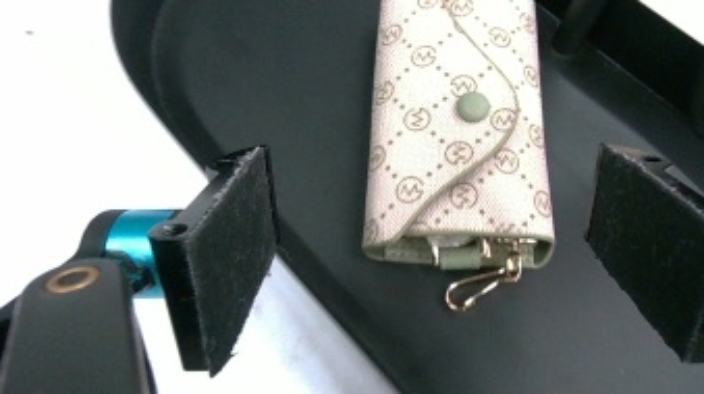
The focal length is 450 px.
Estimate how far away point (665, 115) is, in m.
0.177
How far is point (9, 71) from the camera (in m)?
0.182
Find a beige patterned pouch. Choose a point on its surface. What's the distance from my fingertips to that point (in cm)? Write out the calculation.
Where the fingertips would meet: at (431, 224), depth ≈ 11.2 cm
Beige patterned pouch: at (459, 208), depth ≈ 13.6 cm
Forward = object depth − fingertip depth = 13.6 − 11.2 = 2.4 cm
Right of the fingertips ≈ 1.0 cm
Down from the fingertips ≈ -0.4 cm
Distance = √(forward² + right² + down²) = √(2.4² + 1.0² + (-0.4)²) = 2.6 cm
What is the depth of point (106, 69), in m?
0.183
